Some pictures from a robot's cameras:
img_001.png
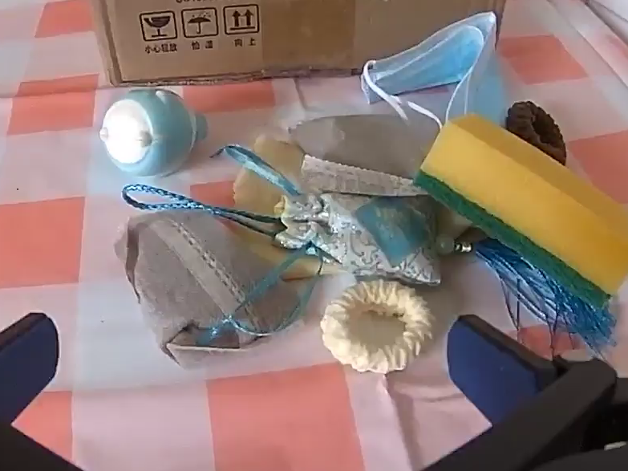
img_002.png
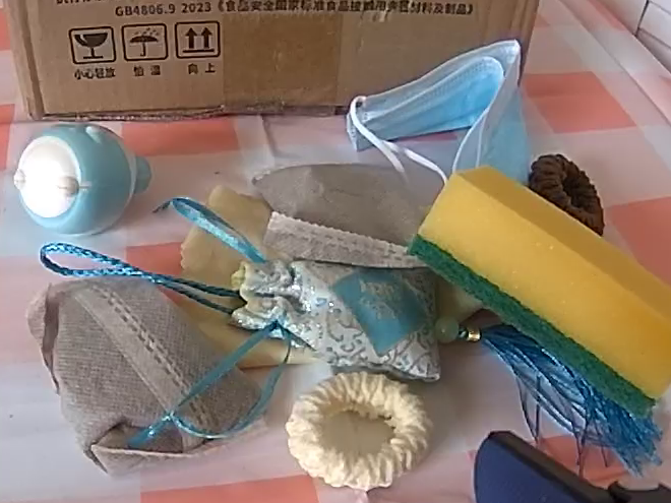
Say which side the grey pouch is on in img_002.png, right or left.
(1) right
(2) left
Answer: 2
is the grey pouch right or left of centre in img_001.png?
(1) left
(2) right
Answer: 1
